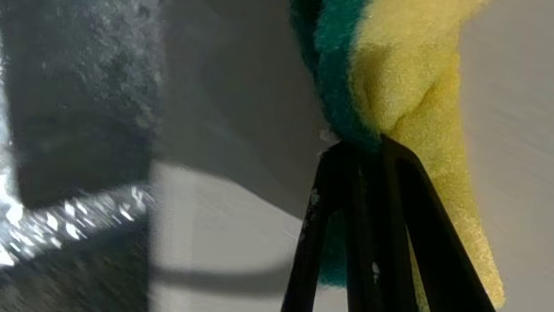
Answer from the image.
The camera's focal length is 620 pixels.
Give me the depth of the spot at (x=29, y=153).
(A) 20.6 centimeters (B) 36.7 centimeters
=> (B)
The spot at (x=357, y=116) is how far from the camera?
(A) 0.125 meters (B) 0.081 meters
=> (A)
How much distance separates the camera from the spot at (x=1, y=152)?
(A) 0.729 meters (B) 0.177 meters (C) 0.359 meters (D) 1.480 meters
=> (C)
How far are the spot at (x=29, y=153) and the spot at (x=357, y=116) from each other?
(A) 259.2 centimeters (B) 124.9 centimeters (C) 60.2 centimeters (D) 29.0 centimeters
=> (D)
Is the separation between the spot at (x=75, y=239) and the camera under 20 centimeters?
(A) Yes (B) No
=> (B)
